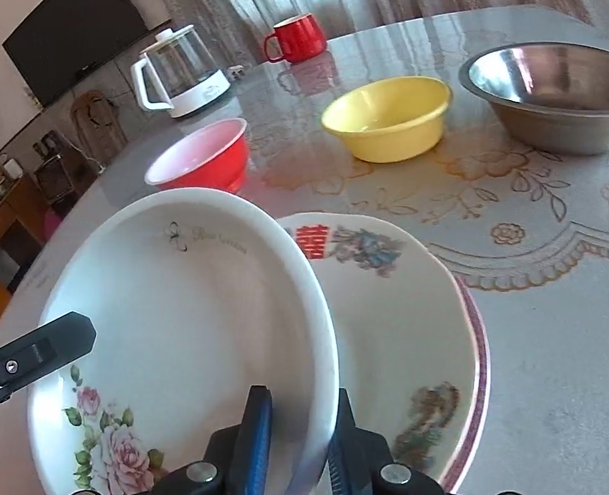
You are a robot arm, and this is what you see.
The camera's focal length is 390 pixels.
(1) Which is the closer of the two, the spot at 59,253 or the rose plate at 180,334?
Solution: The rose plate at 180,334.
(2) Less than 30 cm between the lens and the larger plate at 406,334?
Solution: Yes.
(3) How far does the spot at 200,333 lie from the point of view of this shot? Round it.
Solution: 14 cm.
(4) Estimate depth: the spot at 569,491. Round it.
Solution: 10 cm.
